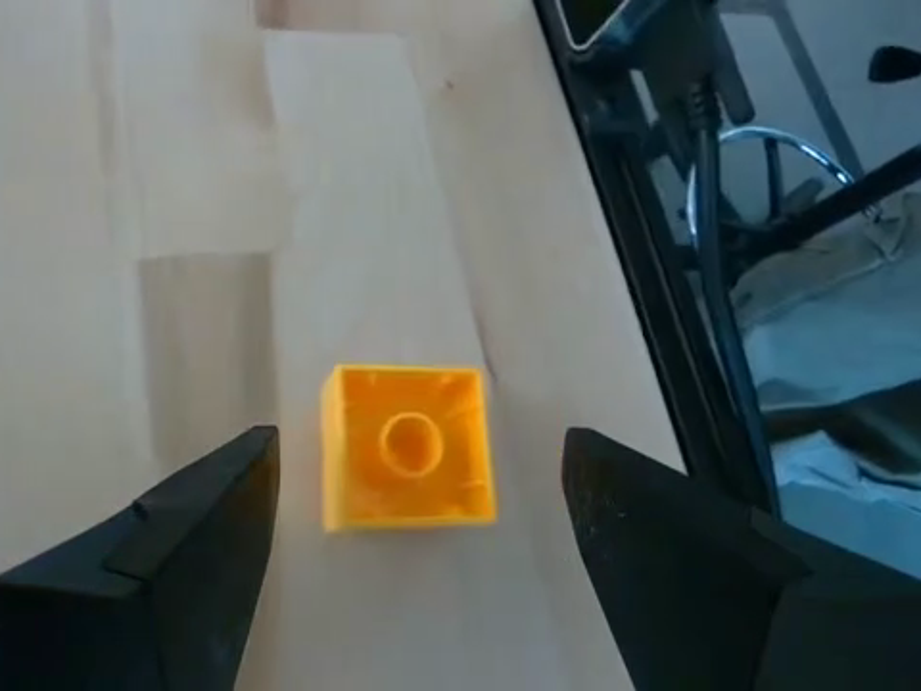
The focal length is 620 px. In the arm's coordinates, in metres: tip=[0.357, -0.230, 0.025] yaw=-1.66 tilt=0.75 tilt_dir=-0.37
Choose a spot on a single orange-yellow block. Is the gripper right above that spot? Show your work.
Single orange-yellow block: pixel (411, 448)
Where the gripper would land: (402, 478)
Error right in the image ≈ 0.002 m
Error up in the image ≈ 0.006 m
Image right, in the arm's axes = (cos(yaw), sin(yaw)) = (cos(-1.66), sin(-1.66)) = (-0.089, -0.996)
Image up, in the arm's axes = (-sin(yaw), cos(yaw)) = (0.996, -0.089)
Move = error right × image right + error up × image up = 0.002 × (-0.089, -0.996) + 0.006 × (0.996, -0.089) = (0.006, -0.003) m
Goal = tip + move = (0.357, -0.230) + (0.006, -0.003) = (0.363, -0.233) m
Distance to move = √(0.006² + (-0.003)²) = 0.007 m
Lined up (within 0.02 m)? 0.007 < 0.02, so yes
